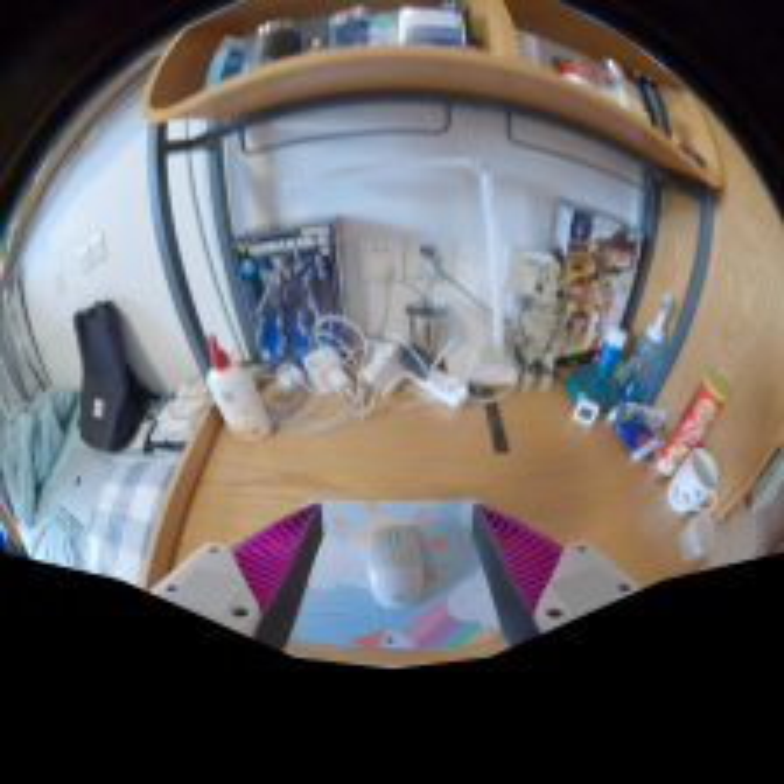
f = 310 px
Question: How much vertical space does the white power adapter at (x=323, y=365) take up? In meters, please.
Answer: 0.065

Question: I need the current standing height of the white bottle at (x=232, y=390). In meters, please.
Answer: 0.154

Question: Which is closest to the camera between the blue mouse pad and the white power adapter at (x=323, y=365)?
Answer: blue mouse pad

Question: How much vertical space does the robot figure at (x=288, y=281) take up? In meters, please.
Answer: 0.243

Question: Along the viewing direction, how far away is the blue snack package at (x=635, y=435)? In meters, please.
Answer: 0.433

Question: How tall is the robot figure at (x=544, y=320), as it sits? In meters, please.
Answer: 0.228

